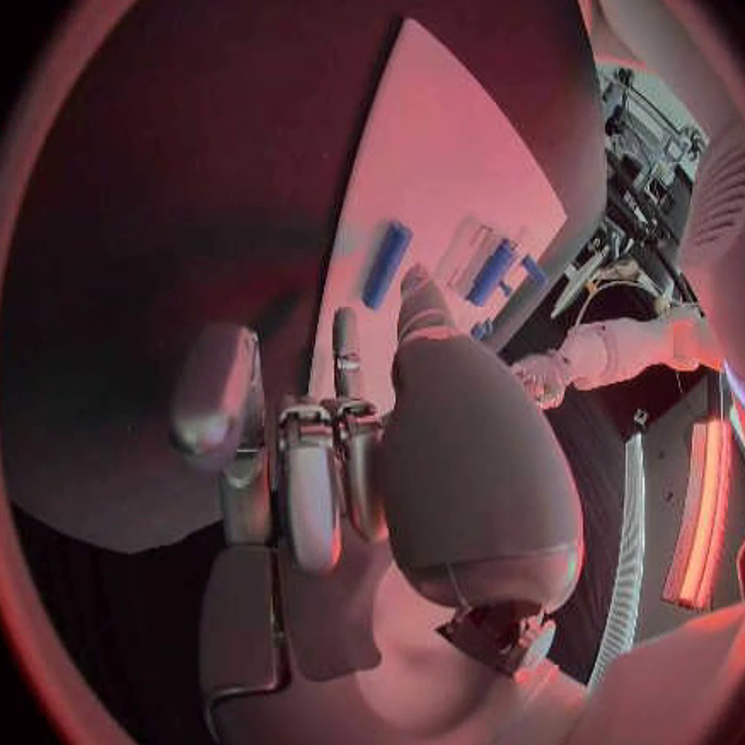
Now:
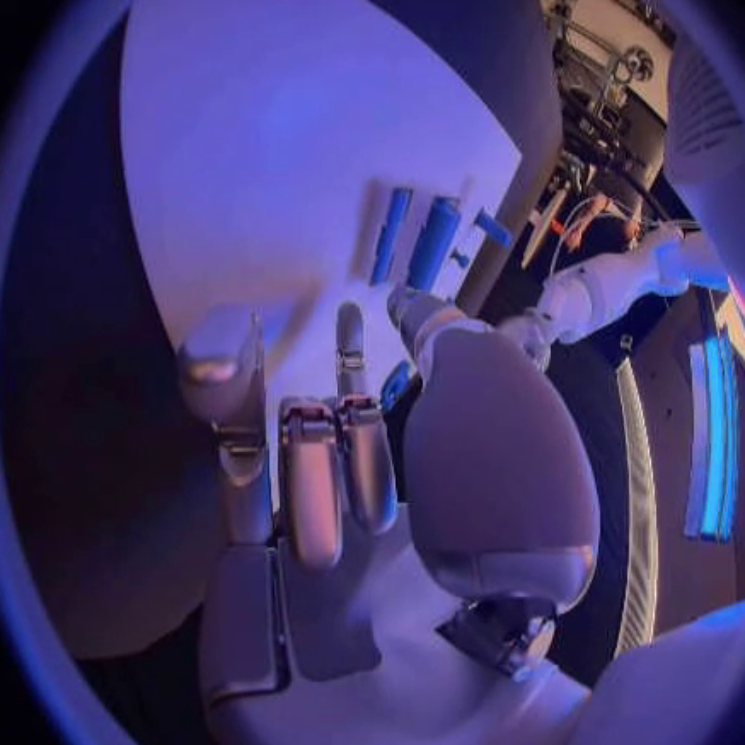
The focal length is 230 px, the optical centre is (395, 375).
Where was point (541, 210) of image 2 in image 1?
[577, 267]
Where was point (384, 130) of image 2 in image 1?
[482, 184]
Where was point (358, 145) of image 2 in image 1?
[466, 190]
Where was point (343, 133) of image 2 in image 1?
[461, 180]
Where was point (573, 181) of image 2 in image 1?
[612, 246]
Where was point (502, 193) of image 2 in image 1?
[545, 244]
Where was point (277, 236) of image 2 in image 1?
[409, 228]
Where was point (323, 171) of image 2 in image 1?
[444, 199]
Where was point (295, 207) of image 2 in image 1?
[424, 215]
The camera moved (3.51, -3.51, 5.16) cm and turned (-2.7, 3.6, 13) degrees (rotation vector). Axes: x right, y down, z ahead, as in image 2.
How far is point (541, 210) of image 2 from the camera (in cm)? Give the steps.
In image 1: (577, 267)
Lens distortion: too large to triangulate
Depth by eye ≈ 125.2 cm
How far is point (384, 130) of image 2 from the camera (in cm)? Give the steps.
In image 1: (482, 184)
Lens distortion: too large to triangulate
Depth by eye ≈ 9.3 cm
